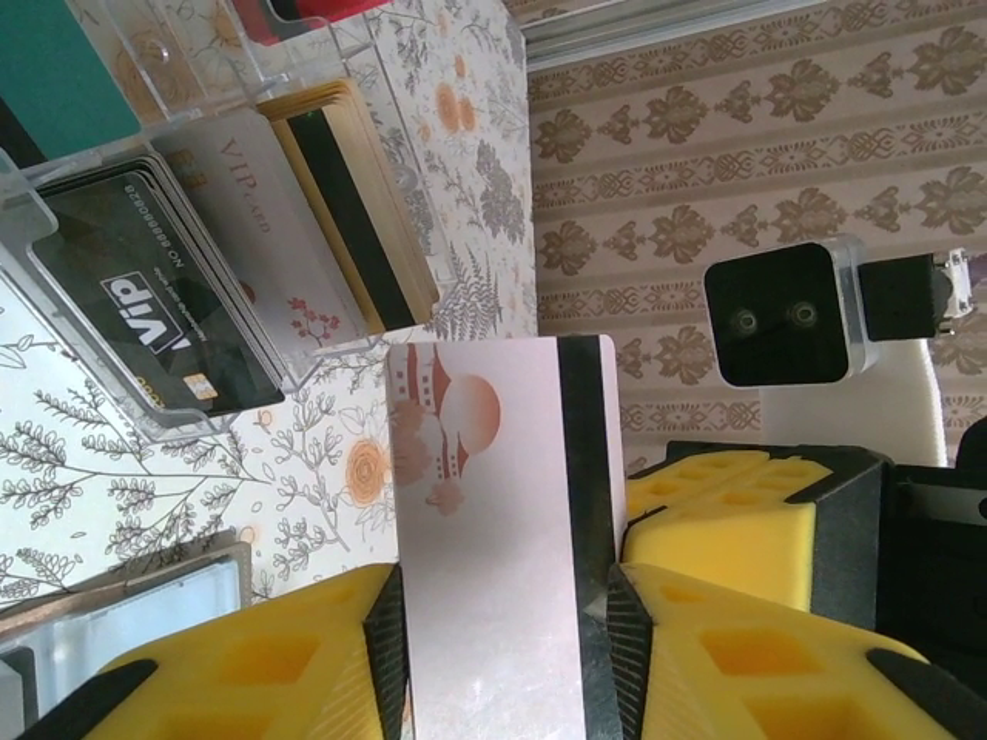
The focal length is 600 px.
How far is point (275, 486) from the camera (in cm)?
29.1
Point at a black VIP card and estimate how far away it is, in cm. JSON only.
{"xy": [117, 255], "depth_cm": 18.6}
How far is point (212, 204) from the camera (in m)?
0.20
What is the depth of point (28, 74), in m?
0.16
